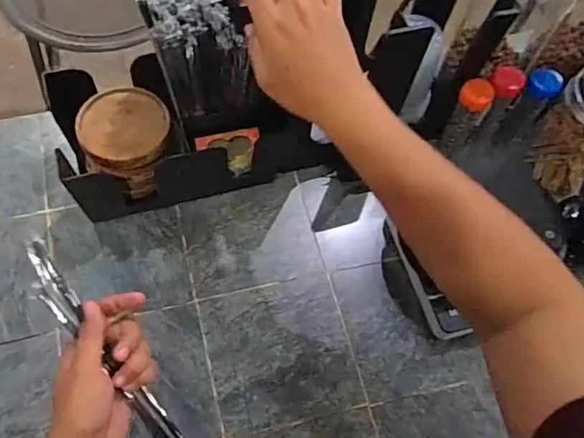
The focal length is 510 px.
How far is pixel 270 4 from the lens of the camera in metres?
0.395

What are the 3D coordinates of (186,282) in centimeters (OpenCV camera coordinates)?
(-11.9, 7.2, 56.4)

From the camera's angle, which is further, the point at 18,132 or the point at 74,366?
the point at 18,132

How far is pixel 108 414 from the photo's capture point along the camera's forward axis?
354 millimetres

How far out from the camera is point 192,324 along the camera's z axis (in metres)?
0.542

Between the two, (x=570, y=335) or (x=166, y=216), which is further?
(x=166, y=216)

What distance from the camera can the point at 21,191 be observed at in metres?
0.605

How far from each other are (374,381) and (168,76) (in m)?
0.368

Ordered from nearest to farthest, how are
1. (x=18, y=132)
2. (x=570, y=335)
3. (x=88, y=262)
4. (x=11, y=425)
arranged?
(x=570, y=335) < (x=11, y=425) < (x=88, y=262) < (x=18, y=132)

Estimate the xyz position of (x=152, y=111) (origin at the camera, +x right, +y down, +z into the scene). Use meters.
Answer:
(-0.154, -0.117, 0.561)

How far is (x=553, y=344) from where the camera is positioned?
1.126 feet

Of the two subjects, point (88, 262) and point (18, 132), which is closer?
point (88, 262)

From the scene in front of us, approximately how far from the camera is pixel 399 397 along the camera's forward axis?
0.523 m

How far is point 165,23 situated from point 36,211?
0.947 feet

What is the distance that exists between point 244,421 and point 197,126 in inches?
12.72

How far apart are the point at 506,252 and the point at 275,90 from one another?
0.681ft

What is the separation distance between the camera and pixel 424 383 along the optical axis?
53.6cm

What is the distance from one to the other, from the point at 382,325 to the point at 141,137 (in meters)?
0.329

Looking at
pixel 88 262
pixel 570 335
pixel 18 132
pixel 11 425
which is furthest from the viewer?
pixel 18 132

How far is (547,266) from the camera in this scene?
1.156ft

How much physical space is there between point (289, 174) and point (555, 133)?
31.6 centimetres

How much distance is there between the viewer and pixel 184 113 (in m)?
0.533

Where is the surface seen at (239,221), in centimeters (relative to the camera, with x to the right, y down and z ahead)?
(-6.3, 0.3, 60.5)
